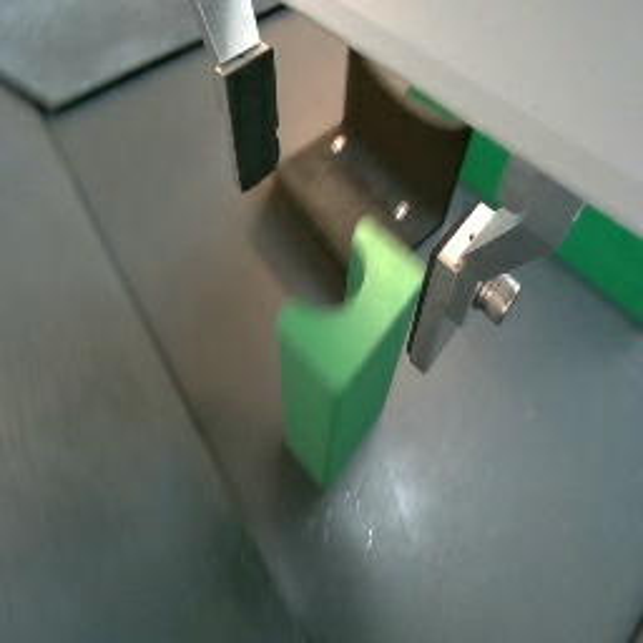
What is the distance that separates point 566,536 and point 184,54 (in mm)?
455

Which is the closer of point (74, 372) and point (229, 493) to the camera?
point (74, 372)

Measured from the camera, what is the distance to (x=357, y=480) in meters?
0.230

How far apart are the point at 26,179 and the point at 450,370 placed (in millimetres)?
314

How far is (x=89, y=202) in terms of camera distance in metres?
0.318

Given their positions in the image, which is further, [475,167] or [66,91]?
[66,91]

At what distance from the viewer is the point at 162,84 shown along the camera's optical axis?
0.388 metres

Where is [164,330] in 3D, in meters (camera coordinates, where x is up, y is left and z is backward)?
(-0.005, 0.103, -0.269)

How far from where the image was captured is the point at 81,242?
271 mm

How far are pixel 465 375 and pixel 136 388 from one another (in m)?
0.205

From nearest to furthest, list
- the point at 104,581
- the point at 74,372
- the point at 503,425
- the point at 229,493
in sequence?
the point at 104,581
the point at 74,372
the point at 229,493
the point at 503,425

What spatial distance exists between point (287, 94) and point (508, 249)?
0.338 m

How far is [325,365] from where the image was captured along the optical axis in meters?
0.148

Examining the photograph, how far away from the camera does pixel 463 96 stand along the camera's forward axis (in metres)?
0.070

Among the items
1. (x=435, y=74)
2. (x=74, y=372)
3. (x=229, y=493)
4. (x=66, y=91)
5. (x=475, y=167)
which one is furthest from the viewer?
(x=66, y=91)

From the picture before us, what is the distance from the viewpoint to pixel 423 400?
0.252m

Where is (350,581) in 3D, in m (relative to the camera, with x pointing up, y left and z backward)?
(-0.104, -0.019, -0.208)

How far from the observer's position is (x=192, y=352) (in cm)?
26.3

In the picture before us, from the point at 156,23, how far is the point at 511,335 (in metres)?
0.396

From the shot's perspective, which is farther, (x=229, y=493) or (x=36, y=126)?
(x=36, y=126)

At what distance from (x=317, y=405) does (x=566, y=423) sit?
0.182 m

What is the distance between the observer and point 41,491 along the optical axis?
0.155 meters

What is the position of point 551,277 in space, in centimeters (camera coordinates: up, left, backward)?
(2.5, -18.1, -29.7)
